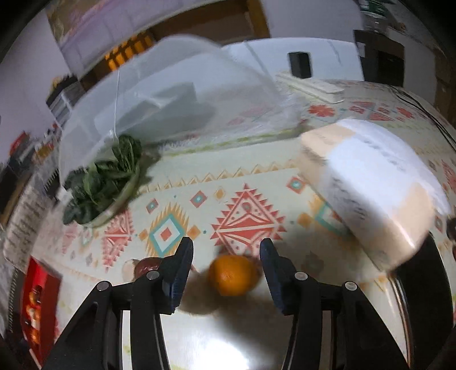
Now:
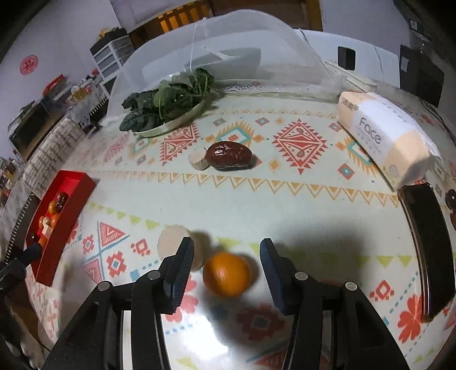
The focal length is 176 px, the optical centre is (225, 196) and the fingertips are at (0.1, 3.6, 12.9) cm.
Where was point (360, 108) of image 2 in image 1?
[330, 163]
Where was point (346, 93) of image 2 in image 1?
[308, 136]
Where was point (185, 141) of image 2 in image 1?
[122, 239]
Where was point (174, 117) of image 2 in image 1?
[105, 207]
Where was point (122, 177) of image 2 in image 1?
[77, 279]
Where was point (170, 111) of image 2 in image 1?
[98, 201]
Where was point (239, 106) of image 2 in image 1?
[174, 174]
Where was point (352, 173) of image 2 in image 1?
[321, 266]
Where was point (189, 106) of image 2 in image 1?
[115, 192]
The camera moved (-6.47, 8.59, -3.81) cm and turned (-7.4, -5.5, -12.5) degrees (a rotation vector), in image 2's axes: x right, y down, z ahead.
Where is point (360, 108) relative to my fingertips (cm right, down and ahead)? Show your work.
Match in image 1: (330, 163)
Lens distortion: too large to triangulate
Depth: about 14.4 cm
Right of the camera: about 16.3 cm
Down from the camera: about -10.6 cm
From the fingertips = (right, down, depth) - fingertips = (16.3, -10.6, 14.4) - (0.1, 3.6, 12.9) = (16.2, -14.2, 1.5) cm
Would closing now pinch that exact spot? no
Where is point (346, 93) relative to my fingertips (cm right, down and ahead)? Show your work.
Match in image 1: (308, 136)
Lens distortion: too large to triangulate
Depth: about 16.1 cm
Right of the camera: about 16.2 cm
Down from the camera: about -13.7 cm
From the fingertips = (right, down, depth) - fingertips = (16.2, -13.7, 16.1) - (0.1, 3.6, 12.9) = (16.1, -17.3, 3.2) cm
Would closing now pinch that exact spot? no
